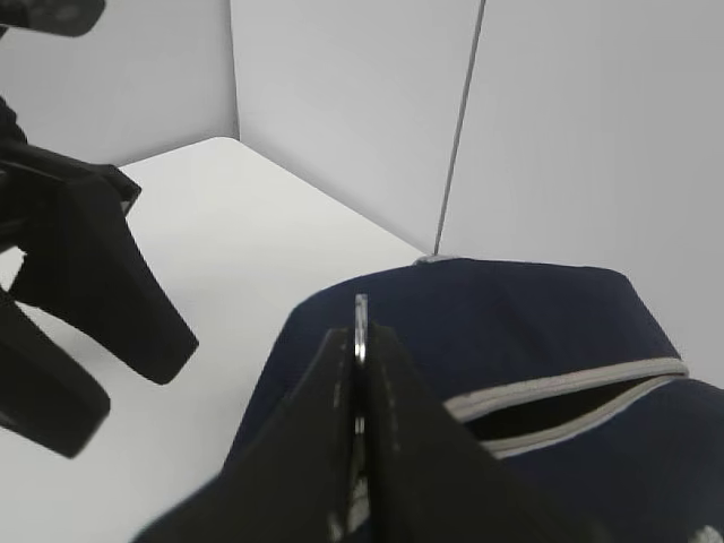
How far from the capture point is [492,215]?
543mm

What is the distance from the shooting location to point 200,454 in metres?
0.41

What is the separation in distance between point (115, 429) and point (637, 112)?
45.5 centimetres

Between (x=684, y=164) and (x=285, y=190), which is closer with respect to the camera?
(x=684, y=164)

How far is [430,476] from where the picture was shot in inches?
2.67

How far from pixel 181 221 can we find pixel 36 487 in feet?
1.09

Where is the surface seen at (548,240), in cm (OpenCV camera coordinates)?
(16.7, -0.9, 50.6)

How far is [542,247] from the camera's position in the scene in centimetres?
51.5

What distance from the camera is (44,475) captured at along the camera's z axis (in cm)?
39.6

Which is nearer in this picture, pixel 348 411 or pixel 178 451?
pixel 348 411

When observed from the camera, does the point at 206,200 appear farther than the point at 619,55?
Yes

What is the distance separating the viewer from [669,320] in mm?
453

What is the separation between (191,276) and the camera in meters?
0.58

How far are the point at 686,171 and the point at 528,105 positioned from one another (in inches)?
5.18

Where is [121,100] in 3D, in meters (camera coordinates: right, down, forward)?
(-0.310, -0.192, 0.714)

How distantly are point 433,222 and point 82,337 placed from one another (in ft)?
1.19

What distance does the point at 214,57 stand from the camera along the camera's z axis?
777 millimetres

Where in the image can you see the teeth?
[566, 390]
